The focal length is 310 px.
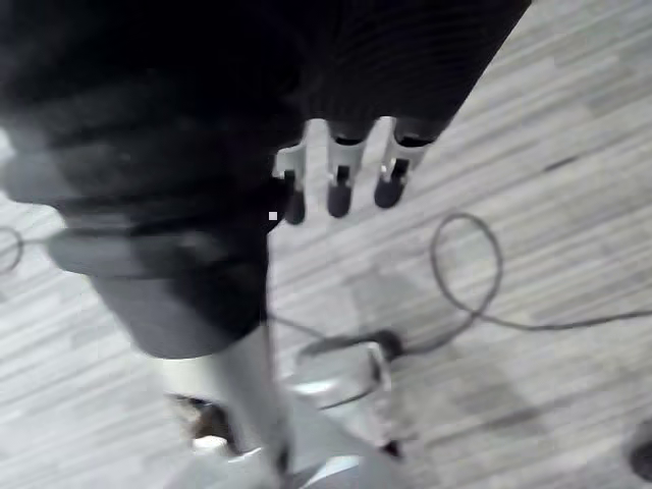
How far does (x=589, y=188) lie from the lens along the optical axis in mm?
522

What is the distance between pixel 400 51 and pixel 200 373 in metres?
0.087

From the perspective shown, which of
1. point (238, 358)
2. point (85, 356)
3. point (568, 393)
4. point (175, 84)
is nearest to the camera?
point (175, 84)

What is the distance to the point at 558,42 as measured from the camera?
56.6 centimetres

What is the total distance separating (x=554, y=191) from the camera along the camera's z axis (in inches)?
20.93

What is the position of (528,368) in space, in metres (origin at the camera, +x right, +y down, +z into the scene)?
(0.346, 0.183, 0.501)

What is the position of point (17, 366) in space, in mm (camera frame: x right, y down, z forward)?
(-661, 242, 668)

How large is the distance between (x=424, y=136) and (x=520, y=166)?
0.541 metres

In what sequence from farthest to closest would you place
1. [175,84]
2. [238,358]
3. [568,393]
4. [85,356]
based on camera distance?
[85,356] > [568,393] > [238,358] > [175,84]

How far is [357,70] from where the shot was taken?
80mm

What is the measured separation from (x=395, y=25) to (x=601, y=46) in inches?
30.77

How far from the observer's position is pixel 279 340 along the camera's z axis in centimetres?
57.5

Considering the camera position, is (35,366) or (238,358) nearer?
(238,358)

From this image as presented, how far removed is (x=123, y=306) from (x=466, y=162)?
623mm

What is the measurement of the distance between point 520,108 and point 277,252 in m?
0.524

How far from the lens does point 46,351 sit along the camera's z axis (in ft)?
2.168

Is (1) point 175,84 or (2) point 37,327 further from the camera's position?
(2) point 37,327

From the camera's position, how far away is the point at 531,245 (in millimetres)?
526

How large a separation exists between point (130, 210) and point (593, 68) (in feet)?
2.646

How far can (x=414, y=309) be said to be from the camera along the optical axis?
54.3 centimetres

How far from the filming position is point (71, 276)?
26.78 inches

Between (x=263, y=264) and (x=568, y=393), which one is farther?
(x=568, y=393)

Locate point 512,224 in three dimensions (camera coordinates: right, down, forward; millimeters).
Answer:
(343, -56, 536)
